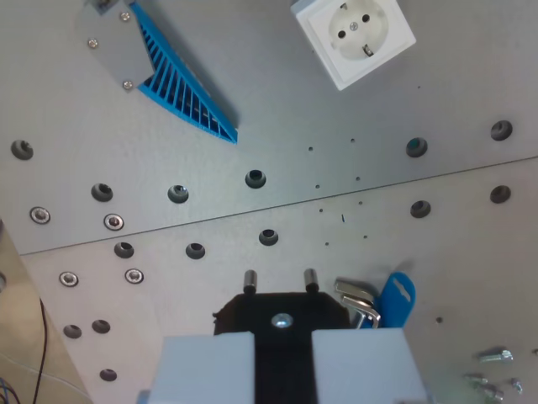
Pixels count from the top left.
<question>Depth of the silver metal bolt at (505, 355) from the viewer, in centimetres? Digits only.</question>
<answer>54</answer>
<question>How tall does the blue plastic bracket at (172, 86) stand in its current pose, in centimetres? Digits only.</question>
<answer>3</answer>
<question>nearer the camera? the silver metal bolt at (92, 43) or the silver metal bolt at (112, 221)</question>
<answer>silver metal bolt at (92, 43)</answer>
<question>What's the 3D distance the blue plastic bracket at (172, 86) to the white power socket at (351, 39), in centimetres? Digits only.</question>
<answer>14</answer>
